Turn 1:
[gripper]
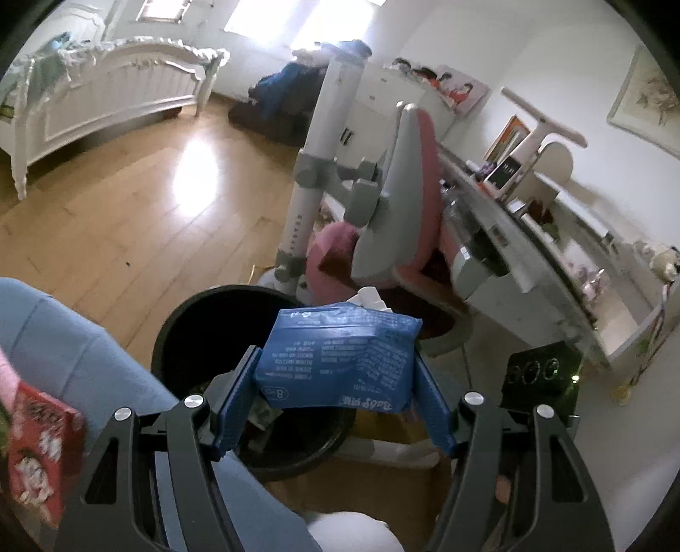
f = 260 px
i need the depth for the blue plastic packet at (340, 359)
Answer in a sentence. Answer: Along the camera's viewing axis, the blue plastic packet at (340, 359) is 9.2 centimetres out.
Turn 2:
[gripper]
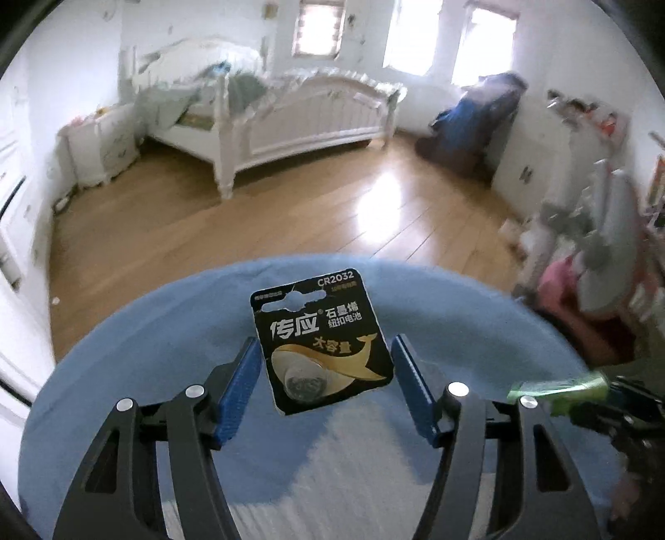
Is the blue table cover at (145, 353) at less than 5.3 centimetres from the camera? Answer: no
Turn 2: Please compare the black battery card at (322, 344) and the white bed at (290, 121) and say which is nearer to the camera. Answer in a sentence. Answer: Of the black battery card at (322, 344) and the white bed at (290, 121), the one in front from the camera's view is the black battery card.
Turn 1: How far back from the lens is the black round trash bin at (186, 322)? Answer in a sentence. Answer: As far as I can tell, the black round trash bin at (186, 322) is 32.3 centimetres from the camera.
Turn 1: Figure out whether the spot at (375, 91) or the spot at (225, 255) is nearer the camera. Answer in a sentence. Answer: Between the spot at (225, 255) and the spot at (375, 91), the lens is nearest to the spot at (225, 255).
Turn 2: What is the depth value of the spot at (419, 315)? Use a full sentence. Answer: The distance from the camera to the spot at (419, 315) comes out to 18.1 centimetres.
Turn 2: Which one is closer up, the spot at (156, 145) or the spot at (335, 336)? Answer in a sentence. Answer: Comparing the spot at (156, 145) and the spot at (335, 336), the smaller distance from the camera belongs to the spot at (335, 336).
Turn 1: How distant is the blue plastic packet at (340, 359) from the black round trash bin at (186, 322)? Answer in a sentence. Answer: The straight-line distance between the black round trash bin at (186, 322) and the blue plastic packet at (340, 359) is 31.4 centimetres.
